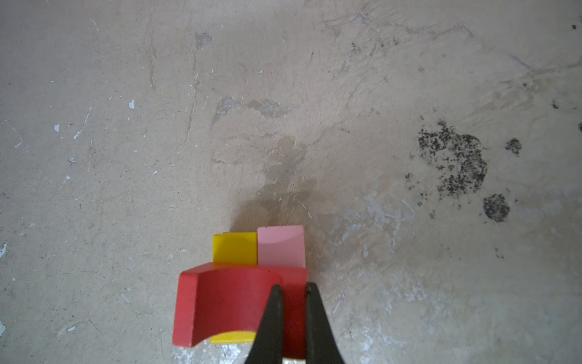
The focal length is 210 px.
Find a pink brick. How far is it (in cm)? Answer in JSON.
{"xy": [279, 240], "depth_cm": 12.7}
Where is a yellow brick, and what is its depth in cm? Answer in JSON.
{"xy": [235, 245], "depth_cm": 12.9}
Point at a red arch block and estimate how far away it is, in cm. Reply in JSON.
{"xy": [223, 292], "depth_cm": 10.3}
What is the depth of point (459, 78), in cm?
17.0
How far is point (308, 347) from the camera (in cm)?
6.3
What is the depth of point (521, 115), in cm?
16.2
